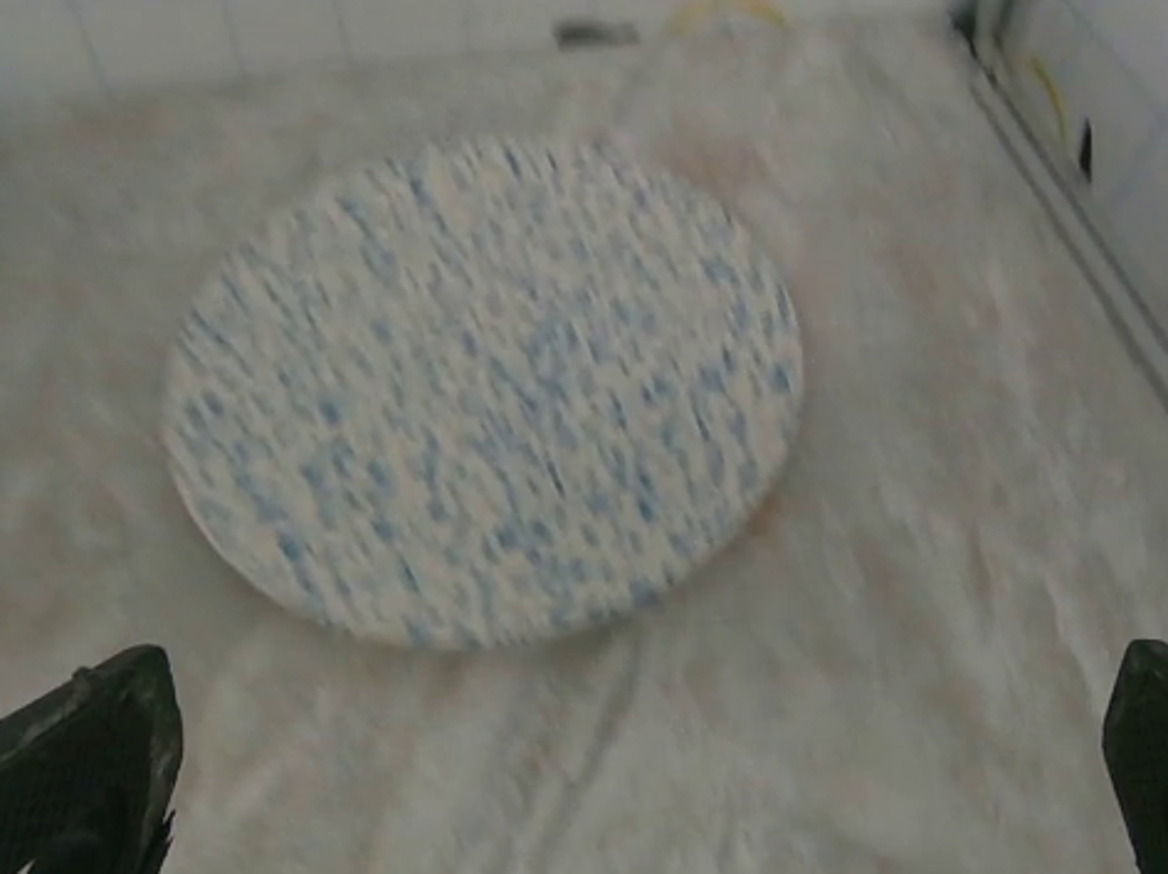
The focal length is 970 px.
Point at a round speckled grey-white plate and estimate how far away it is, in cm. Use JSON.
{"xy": [487, 393], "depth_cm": 38.5}
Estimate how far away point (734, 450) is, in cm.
36.4
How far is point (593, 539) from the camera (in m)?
0.343
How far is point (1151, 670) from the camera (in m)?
0.087
